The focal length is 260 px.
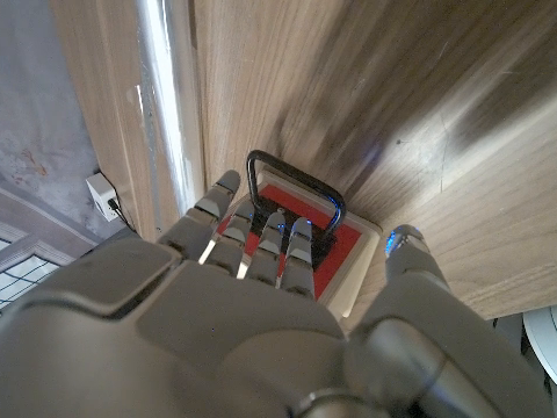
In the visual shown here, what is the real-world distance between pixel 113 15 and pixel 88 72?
0.19m

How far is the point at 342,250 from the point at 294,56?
156 millimetres

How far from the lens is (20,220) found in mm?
687

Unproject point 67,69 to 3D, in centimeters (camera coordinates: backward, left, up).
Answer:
(-53.4, 43.5, 26.6)

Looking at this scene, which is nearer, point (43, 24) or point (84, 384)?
point (84, 384)

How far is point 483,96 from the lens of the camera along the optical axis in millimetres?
152

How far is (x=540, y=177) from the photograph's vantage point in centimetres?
15.4

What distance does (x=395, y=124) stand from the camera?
19.0 cm

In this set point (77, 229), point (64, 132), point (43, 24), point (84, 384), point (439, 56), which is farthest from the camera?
point (77, 229)

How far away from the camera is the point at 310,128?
0.24 m

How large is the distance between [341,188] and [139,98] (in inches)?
13.95

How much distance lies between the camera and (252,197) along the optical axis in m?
0.24

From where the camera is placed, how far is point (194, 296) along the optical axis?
0.07 meters

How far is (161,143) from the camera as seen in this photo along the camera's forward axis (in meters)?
0.44

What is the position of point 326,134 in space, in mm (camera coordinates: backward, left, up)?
(-230, -42, 61)

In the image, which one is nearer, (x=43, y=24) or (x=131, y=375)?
(x=131, y=375)

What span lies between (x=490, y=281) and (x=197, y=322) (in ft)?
0.78
